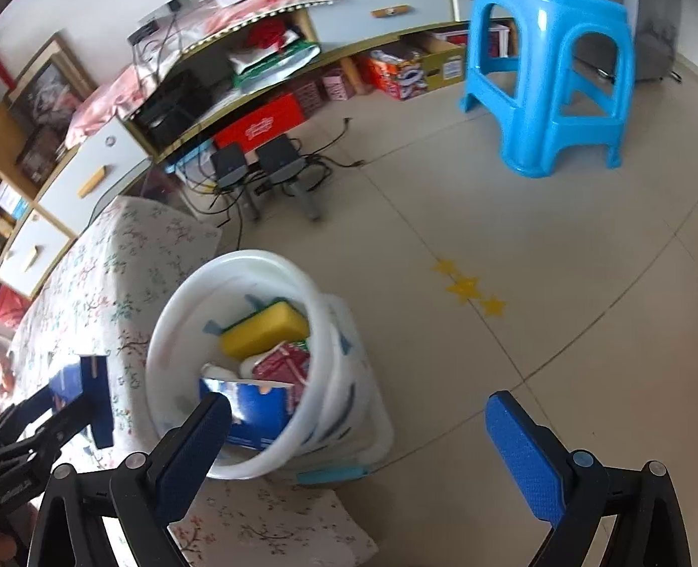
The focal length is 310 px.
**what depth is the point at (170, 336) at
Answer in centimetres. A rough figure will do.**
About 26 centimetres

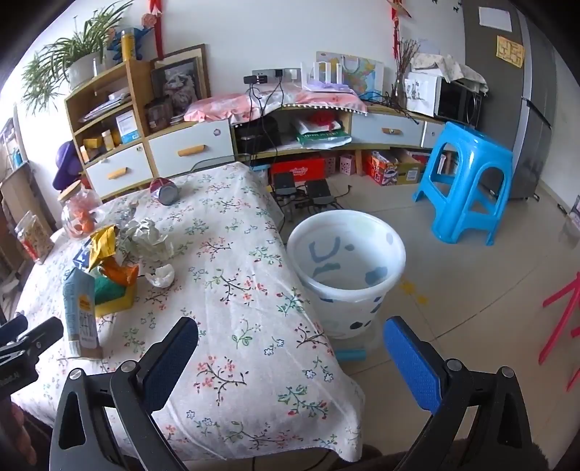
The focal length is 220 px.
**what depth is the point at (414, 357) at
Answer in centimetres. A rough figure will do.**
About 7 centimetres

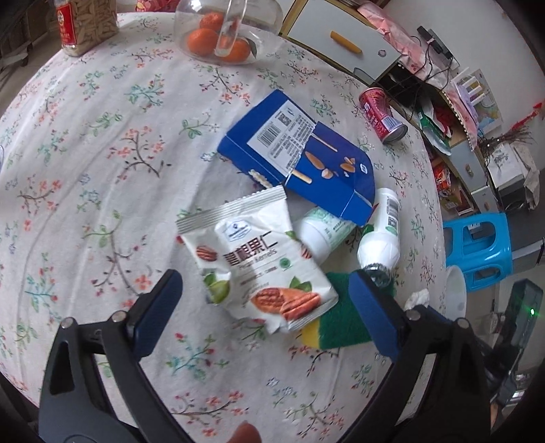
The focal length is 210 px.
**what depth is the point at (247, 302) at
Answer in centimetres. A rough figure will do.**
About 13 centimetres

